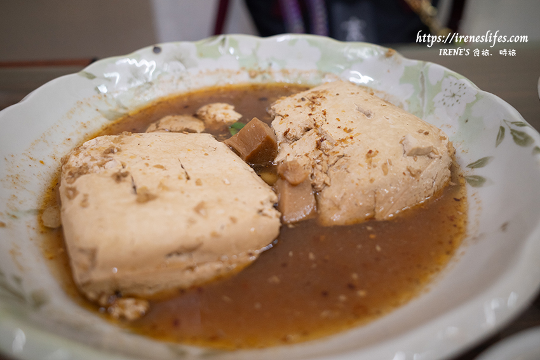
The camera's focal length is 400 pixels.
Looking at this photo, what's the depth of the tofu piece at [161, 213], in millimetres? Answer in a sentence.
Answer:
The depth of the tofu piece at [161, 213] is 134mm.
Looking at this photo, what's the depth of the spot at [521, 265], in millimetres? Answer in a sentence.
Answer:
The depth of the spot at [521, 265] is 113mm.
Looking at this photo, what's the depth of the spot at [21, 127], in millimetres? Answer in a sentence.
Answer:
The depth of the spot at [21, 127] is 174mm.
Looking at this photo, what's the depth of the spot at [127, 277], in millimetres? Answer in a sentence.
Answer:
The depth of the spot at [127, 277] is 128mm.
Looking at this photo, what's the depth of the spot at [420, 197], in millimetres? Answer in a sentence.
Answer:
The depth of the spot at [420, 197] is 163mm.
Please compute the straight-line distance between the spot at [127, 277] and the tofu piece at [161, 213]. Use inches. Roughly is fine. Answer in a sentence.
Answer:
The vector from the spot at [127, 277] to the tofu piece at [161, 213] has a length of 1in.
